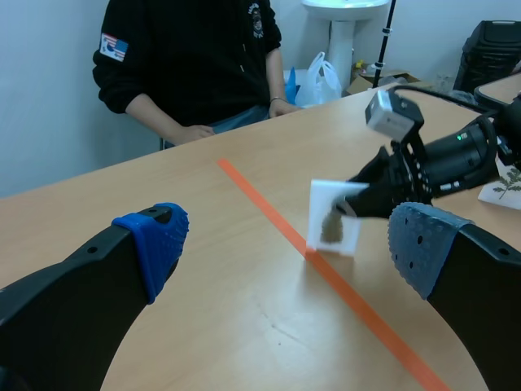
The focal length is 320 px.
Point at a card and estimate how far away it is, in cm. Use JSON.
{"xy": [326, 191], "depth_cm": 36.6}
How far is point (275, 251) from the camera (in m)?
0.429
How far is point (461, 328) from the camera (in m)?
0.097
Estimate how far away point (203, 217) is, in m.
0.483
